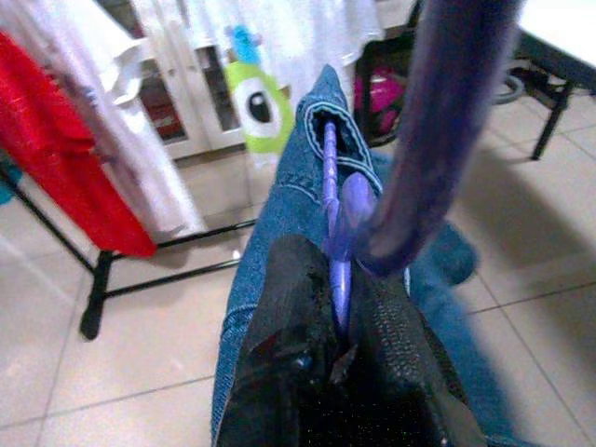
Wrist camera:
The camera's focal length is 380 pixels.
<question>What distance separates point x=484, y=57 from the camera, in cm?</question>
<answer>Point x=484, y=57 lies at roughly 4.7 cm from the camera.</answer>
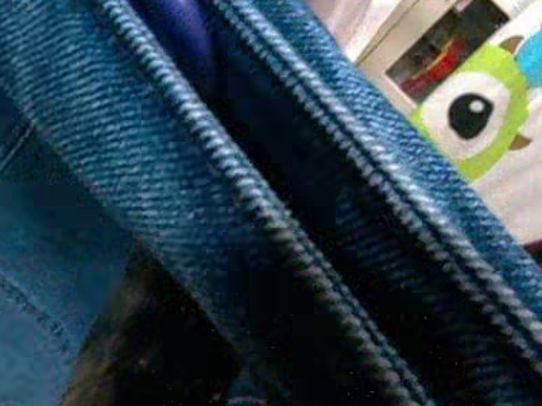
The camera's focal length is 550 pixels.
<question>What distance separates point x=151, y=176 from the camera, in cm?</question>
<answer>Point x=151, y=176 lies at roughly 5.8 cm from the camera.</answer>
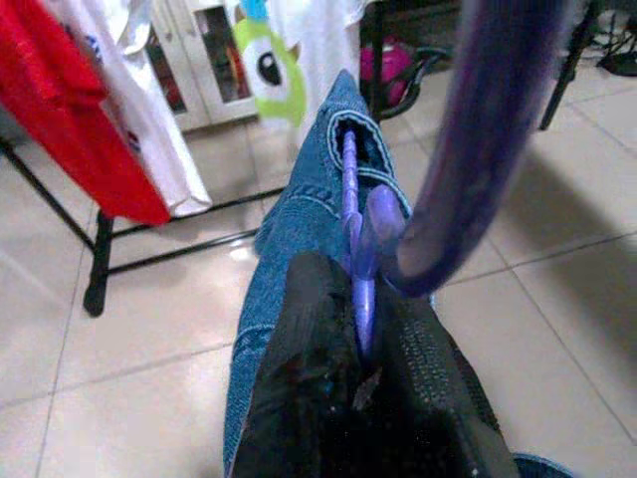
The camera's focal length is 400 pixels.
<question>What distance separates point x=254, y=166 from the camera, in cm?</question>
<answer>Point x=254, y=166 lies at roughly 124.3 cm from the camera.</answer>
